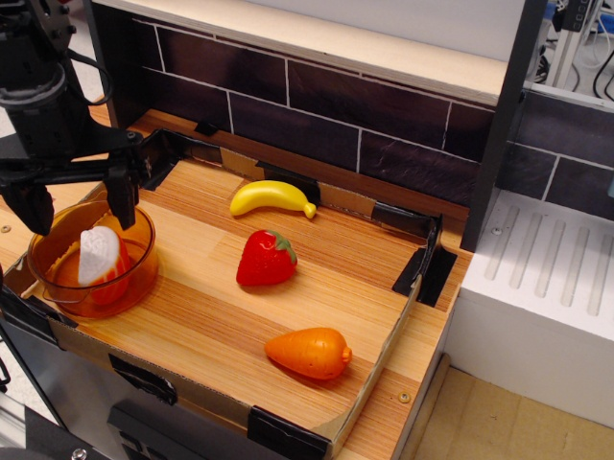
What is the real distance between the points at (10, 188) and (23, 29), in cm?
10.6
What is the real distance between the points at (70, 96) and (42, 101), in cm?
3.6
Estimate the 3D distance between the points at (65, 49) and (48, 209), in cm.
12.4
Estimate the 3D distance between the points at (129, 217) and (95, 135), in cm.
5.7
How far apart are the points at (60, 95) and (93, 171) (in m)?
0.06
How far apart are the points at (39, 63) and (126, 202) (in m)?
0.10
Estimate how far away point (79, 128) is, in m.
0.35
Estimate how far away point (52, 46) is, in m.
0.29
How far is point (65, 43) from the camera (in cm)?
31.2
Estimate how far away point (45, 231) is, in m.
0.38
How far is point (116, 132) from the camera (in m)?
0.35
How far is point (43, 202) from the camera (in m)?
0.39
